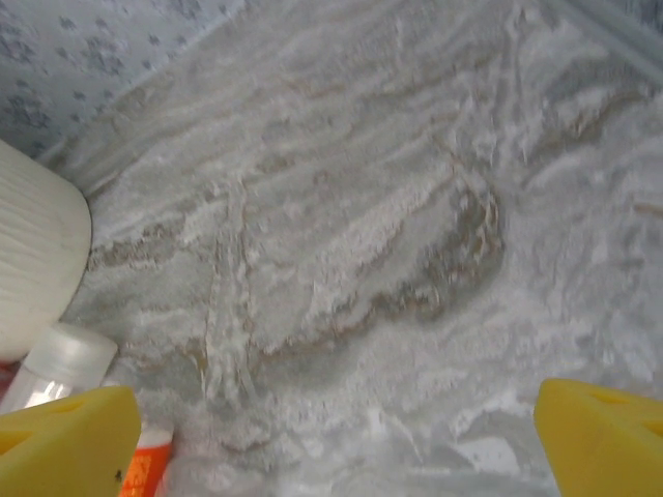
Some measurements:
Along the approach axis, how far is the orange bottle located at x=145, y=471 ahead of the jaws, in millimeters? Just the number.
104

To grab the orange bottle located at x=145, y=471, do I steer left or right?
left

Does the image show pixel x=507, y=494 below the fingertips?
yes

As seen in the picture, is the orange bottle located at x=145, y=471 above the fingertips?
no

